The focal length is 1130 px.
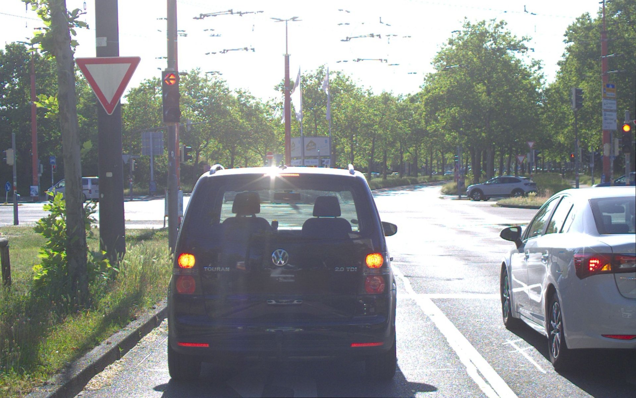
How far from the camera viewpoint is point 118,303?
41.0 feet

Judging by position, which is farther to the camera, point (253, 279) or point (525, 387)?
point (525, 387)

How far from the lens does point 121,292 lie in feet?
44.4

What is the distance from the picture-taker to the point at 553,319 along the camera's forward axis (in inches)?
371

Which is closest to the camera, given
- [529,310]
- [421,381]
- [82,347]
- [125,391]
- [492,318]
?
[125,391]

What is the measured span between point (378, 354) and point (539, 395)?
1.23 m

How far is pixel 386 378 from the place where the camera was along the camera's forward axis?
8288 millimetres

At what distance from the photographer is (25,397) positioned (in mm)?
7342

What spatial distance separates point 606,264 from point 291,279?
2307 millimetres

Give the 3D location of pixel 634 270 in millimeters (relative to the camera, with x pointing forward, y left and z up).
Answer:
(7998, -2245, -528)

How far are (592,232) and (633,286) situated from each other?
77 centimetres

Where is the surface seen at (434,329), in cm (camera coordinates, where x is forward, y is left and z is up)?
(1190, -124, -139)

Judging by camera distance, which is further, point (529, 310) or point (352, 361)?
point (529, 310)

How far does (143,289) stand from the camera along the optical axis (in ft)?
43.9

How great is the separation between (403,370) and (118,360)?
2.32 metres

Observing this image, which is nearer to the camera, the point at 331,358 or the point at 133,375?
the point at 331,358

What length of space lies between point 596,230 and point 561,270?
0.48 metres

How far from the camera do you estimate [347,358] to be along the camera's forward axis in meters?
7.98

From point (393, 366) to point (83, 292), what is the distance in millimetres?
5054

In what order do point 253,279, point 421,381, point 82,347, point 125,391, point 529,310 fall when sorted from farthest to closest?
1. point 529,310
2. point 82,347
3. point 421,381
4. point 125,391
5. point 253,279

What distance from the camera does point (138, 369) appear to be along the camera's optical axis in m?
9.20

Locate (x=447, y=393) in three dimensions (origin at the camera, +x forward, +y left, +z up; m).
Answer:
(8.26, -0.96, -1.43)

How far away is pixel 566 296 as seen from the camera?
8.90 m
